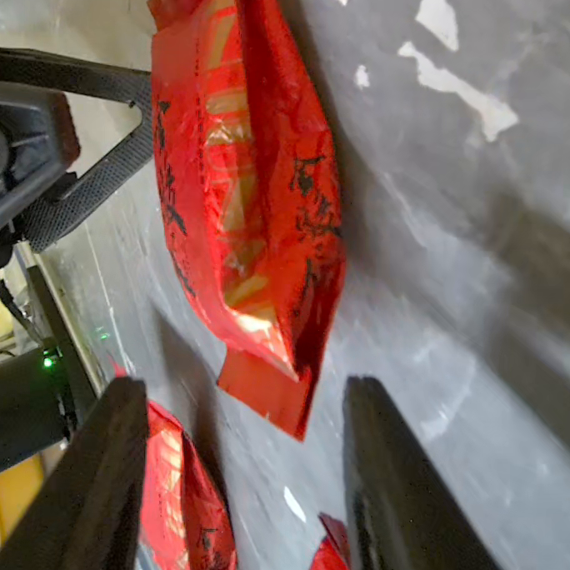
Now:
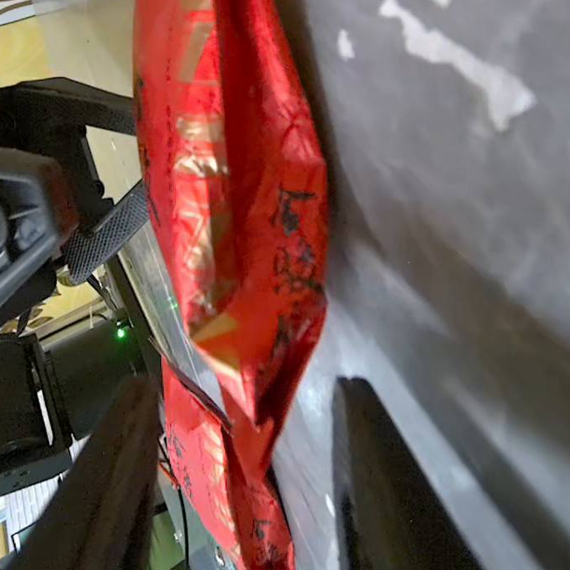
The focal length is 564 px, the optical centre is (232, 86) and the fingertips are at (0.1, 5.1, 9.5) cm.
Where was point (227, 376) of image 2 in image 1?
[255, 332]
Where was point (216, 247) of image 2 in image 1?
[245, 208]
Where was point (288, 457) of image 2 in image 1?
[242, 457]
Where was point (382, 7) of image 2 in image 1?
[401, 49]
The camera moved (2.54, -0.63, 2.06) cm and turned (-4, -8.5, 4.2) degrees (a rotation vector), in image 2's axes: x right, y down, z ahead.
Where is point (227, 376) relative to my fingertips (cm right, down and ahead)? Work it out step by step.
Match in image 1: (255, 332)
Lens distortion: small
Corrected for the turn = (255, 332) rotated by (4, 8.5, -4.2) degrees = (355, 285)
Disparity in x = 355 - 227 = 128 px
Pixels from centre = 355 - 232 = 123 px
Depth = (focal length · move right - pixels from centre · move ahead) / disparity = (564 · 2.54 - 123 · 2.06) / 128 = (1432.56 - 253.38) / 128 = 1179.18 / 128 = 9.2 cm
Right of the camera ≈ -0.1 cm
Down from the camera ≈ 4.4 cm
From the fingertips = (right, down, depth) - fingertips = (-0.1, 4.4, 9.2) - (0.1, 5.1, 9.5) = (-0.2, -0.7, -0.3) cm
Between the fingers? yes
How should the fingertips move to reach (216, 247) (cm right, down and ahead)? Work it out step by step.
Match in image 1: (245, 208)
Lens distortion: small
Corrected for the turn = (245, 208) rotated by (4, 8.5, -4.2) degrees = (336, 165)
Disparity in x = 336 - 216 = 120 px
Pixels from centre = 336 - 232 = 104 px
Depth = (focal length · move right - pixels from centre · move ahead) / disparity = (564 · 2.54 - 104 · 2.06) / 120 = (1432.56 - 214.24) / 120 = 1218.32 / 120 = 10.2 cm
Right of the camera ≈ -0.3 cm
Down from the camera ≈ 2.7 cm
From the fingertips = (right, down, depth) - fingertips = (-0.3, 2.7, 10.2) - (0.1, 5.1, 9.5) = (-0.4, -2.4, 0.7) cm
Between the fingers? no
